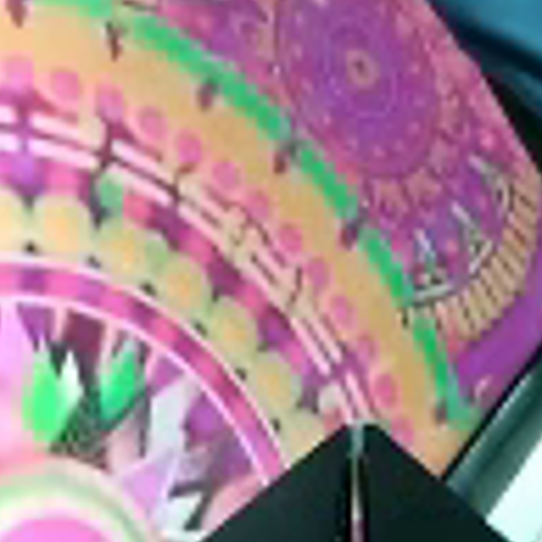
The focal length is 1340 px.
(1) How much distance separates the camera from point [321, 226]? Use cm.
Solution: The z-distance from the camera to point [321, 226] is 75.5 centimetres.
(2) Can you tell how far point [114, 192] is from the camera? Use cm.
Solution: The range from the camera to point [114, 192] is 66.0 centimetres.
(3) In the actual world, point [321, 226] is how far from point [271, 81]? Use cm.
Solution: The Euclidean distance from point [321, 226] to point [271, 81] measures 8.6 centimetres.
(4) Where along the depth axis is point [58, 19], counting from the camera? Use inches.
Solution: Relative to the camera, point [58, 19] sits at a depth of 26.0 inches.
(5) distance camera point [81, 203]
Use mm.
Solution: Point [81, 203] sits 645 millimetres from the camera.
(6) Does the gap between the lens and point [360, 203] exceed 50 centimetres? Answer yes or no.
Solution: Yes
